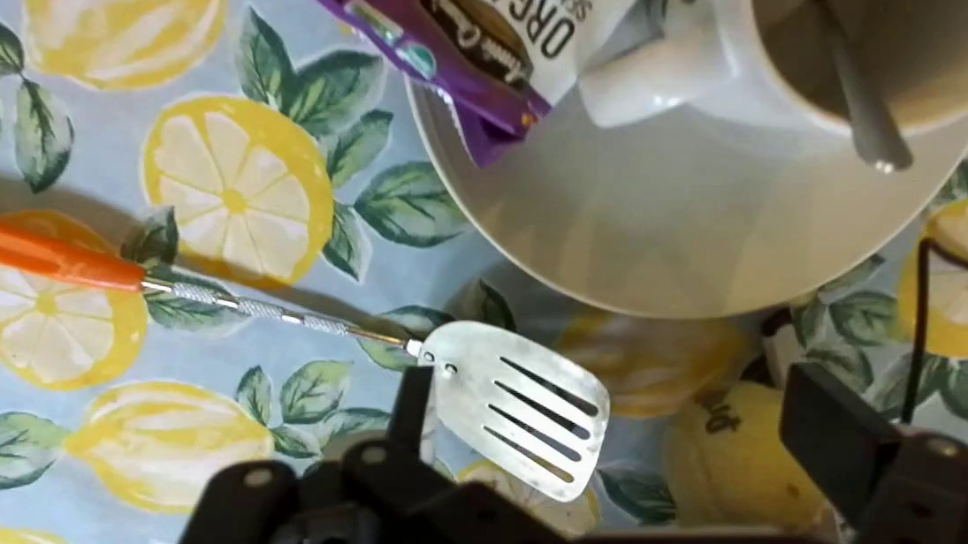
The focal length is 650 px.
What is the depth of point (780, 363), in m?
0.288
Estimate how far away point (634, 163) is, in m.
0.264
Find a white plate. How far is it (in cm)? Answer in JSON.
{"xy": [685, 215], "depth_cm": 27.0}
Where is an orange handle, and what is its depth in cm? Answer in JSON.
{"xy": [33, 253], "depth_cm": 26.1}
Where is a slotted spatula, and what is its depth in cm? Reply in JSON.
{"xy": [520, 401], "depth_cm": 28.2}
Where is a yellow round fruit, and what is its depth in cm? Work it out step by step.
Pixel: (237, 176)
Opposite edges: (146, 191), (331, 191)
Span in the image = 331 - 146 = 185 px
Real span ≈ 7.6 cm
Distance = focal length * real span / span in the image = 650 * 7.6 / 185 = 26.7 cm
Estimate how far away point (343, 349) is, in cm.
29.1
